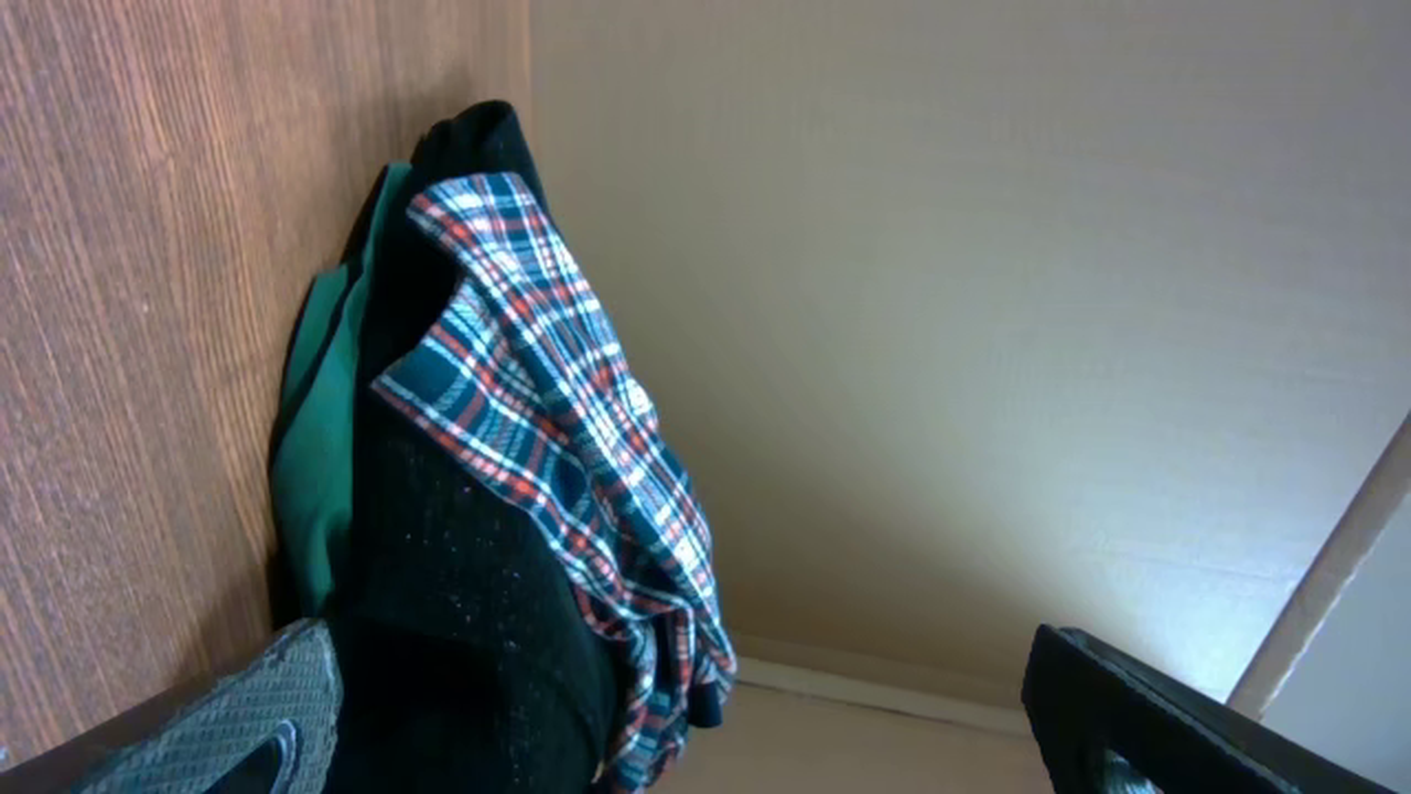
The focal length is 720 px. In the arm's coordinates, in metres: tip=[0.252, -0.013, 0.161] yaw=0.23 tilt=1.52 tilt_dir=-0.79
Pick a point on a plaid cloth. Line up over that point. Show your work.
Plaid cloth: pixel (512, 384)
Going straight down, the gripper lands: left of the image
Error right in the image ~ 0.059 m
Error up in the image ~ -0.219 m
Image right, in the arm's axes = (cos(yaw), sin(yaw)) = (cos(0.23), sin(0.23)) = (0.974, 0.228)
Image up, in the arm's axes = (-sin(yaw), cos(yaw)) = (-0.228, 0.974)
Move = error right * image right + error up * image up = 0.059 * (0.974, 0.228) + (-0.219) * (-0.228, 0.974) = (0.107, -0.200) m
Target = tip + move = (0.252, -0.013) + (0.107, -0.200) = (0.359, -0.213) m
Distance to move = sqrt(0.107**2 + (-0.200)**2) = 0.227 m
Already lined up (within 0.02 m)? 0.227 >= 0.02, so no
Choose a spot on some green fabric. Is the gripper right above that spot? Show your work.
Green fabric: pixel (311, 470)
Going straight down, the gripper lands: left of the image
Error right in the image ~ 0.013 m
Error up in the image ~ -0.173 m
Image right, in the arm's axes = (cos(yaw), sin(yaw)) = (cos(0.23), sin(0.23)) = (0.974, 0.228)
Image up, in the arm's axes = (-sin(yaw), cos(yaw)) = (-0.228, 0.974)
Move = error right * image right + error up * image up = 0.013 * (0.974, 0.228) + (-0.173) * (-0.228, 0.974) = (0.052, -0.166) m
Target = tip + move = (0.252, -0.013) + (0.052, -0.166) = (0.304, -0.179) m
Distance to move = sqrt(0.052**2 + (-0.166)**2) = 0.174 m
Lined up (within 0.02 m)? 0.174 >= 0.02, so no
